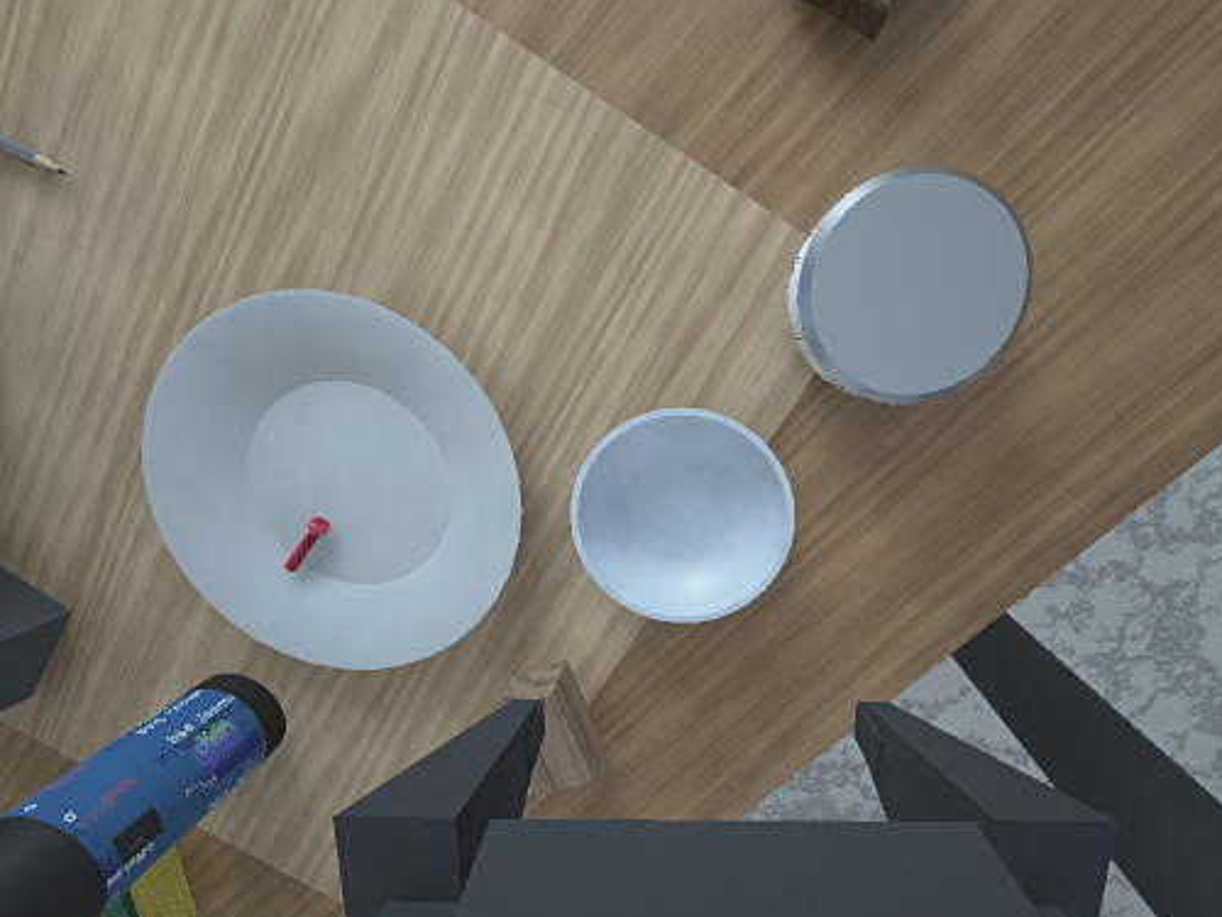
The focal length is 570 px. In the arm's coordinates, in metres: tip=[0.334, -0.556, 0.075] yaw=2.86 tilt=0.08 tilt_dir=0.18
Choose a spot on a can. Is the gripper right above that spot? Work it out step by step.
Can: pixel (912, 284)
Where the gripper would land: (702, 543)
Gap right in the picture ≈ 0.073 m
Gap up in the picture ≈ 0.115 m
Picture right, in the arm's axes = (cos(yaw), sin(yaw)) = (cos(2.86), sin(2.86)) = (-0.961, 0.278)
Picture up, in the arm's axes = (-sin(yaw), cos(yaw)) = (-0.278, -0.961)
Move = gap right × picture right + gap up × picture up = 0.073 × (-0.961, 0.278) + 0.115 × (-0.278, -0.961) = (-0.102, -0.090) m
New position = tip + move = (0.334, -0.556) + (-0.102, -0.090) = (0.232, -0.646) m
Distance to move = √((-0.102)² + (-0.090)²) = 0.136 m
Lined up (within 0.02 m)? 0.136 ≥ 0.02, so no
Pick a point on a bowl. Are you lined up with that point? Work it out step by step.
Bowl: pixel (683, 514)
Where the gripper would land: (702, 543)
Gap right in the picture ≈ -0.010 m
Gap up in the picture ≈ 0.014 m
Picture right, in the arm's axes = (cos(yaw), sin(yaw)) = (cos(2.86), sin(2.86)) = (-0.961, 0.278)
Picture up, in the arm's axes = (-sin(yaw), cos(yaw)) = (-0.278, -0.961)
Move = gap right × picture right + gap up × picture up = -0.010 × (-0.961, 0.278) + 0.014 × (-0.278, -0.961) = (0.006, -0.016) m
New position = tip + move = (0.334, -0.556) + (0.006, -0.016) = (0.340, -0.572) m
Distance to move = √(0.006² + (-0.016)²) = 0.017 m
Lined up (within 0.02 m)? 0.017 < 0.02, so yes
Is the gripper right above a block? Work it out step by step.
Block: pixel (565, 729)
Where the gripper would land: (702, 543)
Gap right in the picture ≈ -0.062 m
Gap up in the picture ≈ -0.087 m
Picture right, in the arm's axes = (cos(yaw), sin(yaw)) = (cos(2.86), sin(2.86)) = (-0.961, 0.278)
Picture up, in the arm's axes = (-sin(yaw), cos(yaw)) = (-0.278, -0.961)
Move = gap right × picture right + gap up × picture up = -0.062 × (-0.961, 0.278) + (-0.087) × (-0.278, -0.961) = (0.084, 0.066) m
New position = tip + move = (0.334, -0.556) + (0.084, 0.066) = (0.418, -0.490) m
Distance to move = √(0.084² + 0.066²) = 0.107 m
Lined up (within 0.02 m)? 0.107 ≥ 0.02, so no
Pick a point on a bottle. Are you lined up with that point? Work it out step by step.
Bottle: pixel (67, 852)
Where the gripper would land: (702, 543)
Gap right in the picture ≈ -0.236 m
Gap up in the picture ≈ -0.096 m
Picture right, in the arm's axes = (cos(yaw), sin(yaw)) = (cos(2.86), sin(2.86)) = (-0.961, 0.278)
Picture up, in the arm's axes = (-sin(yaw), cos(yaw)) = (-0.278, -0.961)
Move = gap right × picture right + gap up × picture up = -0.236 × (-0.961, 0.278) + (-0.096) × (-0.278, -0.961) = (0.253, 0.027) m
New position = tip + move = (0.334, -0.556) + (0.253, 0.027) = (0.587, -0.529) m
Distance to move = √(0.253² + 0.027²) = 0.254 m
Lined up (within 0.02 m)? 0.254 ≥ 0.02, so no
